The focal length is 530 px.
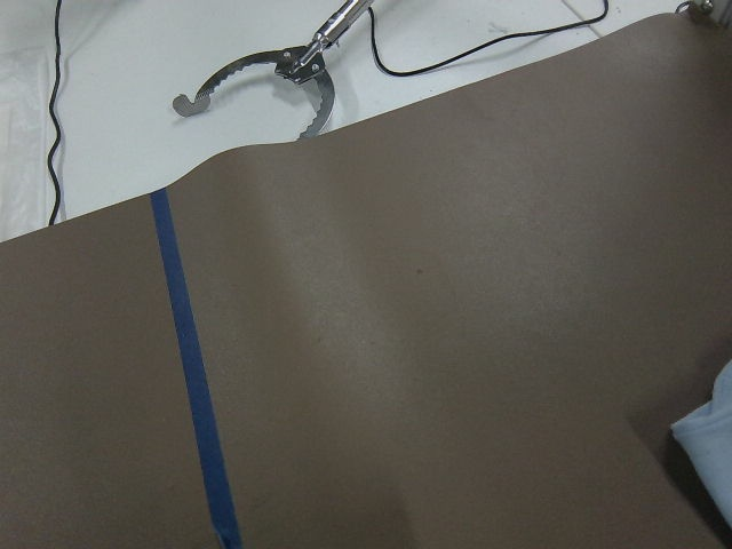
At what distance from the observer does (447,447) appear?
0.225 metres

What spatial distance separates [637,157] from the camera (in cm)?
29.5

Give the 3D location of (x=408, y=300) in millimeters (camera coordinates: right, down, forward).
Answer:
(21, 11, 263)

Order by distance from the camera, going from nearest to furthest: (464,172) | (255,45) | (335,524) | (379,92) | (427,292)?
(335,524), (427,292), (464,172), (379,92), (255,45)

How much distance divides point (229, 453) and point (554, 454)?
0.454ft

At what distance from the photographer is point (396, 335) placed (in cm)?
25.4

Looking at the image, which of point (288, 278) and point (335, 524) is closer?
point (335, 524)

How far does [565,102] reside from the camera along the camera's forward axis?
0.322m

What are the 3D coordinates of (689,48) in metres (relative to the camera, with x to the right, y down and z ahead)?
(0.204, -0.145, 0.335)

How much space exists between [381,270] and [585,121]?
154 mm

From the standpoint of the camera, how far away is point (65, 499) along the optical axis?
0.230 meters

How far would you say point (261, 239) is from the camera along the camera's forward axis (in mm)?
292

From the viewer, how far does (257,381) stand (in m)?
0.249

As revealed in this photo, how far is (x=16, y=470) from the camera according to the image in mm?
239

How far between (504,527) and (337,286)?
0.434 feet

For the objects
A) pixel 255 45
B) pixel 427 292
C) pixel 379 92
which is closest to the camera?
pixel 427 292

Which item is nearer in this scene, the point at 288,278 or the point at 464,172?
the point at 288,278

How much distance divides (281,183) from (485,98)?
13.7cm

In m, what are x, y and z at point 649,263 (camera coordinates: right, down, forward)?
(0.138, -0.007, 0.261)

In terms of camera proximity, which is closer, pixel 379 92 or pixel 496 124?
pixel 496 124

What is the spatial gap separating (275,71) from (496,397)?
1.295 ft

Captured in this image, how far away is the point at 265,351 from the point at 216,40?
0.436 meters

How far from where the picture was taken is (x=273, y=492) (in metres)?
0.223
